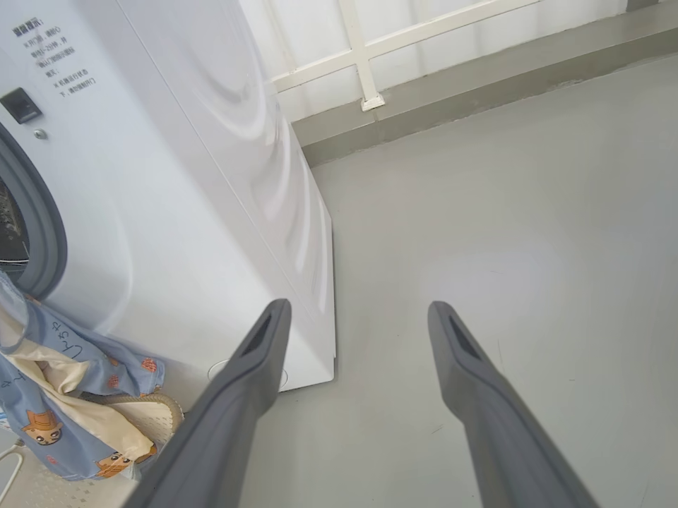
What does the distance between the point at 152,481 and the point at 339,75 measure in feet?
3.910

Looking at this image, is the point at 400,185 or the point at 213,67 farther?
the point at 400,185

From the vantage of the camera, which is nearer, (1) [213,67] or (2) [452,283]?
(1) [213,67]

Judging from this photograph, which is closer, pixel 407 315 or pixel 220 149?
pixel 220 149

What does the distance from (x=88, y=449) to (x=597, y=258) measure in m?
0.758

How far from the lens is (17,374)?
0.387 metres

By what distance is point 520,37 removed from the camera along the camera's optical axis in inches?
42.65

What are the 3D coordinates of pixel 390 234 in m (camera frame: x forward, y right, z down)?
(0.730, 0.109, -0.040)

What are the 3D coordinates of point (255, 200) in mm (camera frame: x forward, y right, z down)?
(394, -92, -59)

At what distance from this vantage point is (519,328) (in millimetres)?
484

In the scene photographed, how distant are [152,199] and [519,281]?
50.8cm

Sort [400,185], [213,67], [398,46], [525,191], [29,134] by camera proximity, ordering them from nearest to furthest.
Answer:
[29,134] → [213,67] → [525,191] → [400,185] → [398,46]

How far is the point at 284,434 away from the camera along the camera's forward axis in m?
0.494

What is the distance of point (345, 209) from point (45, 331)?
0.614 metres

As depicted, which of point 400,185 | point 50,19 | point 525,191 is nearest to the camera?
point 50,19

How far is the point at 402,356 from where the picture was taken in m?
0.517

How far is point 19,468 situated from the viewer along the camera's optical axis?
46.0 cm

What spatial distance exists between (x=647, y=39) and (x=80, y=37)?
124.7 centimetres

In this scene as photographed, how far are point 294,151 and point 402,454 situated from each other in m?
0.498

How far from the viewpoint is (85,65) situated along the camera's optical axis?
0.230m

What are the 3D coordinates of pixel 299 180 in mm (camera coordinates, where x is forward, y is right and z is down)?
(616, -66, -128)

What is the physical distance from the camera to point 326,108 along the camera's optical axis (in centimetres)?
115.5

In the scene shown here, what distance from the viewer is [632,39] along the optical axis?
2.854ft
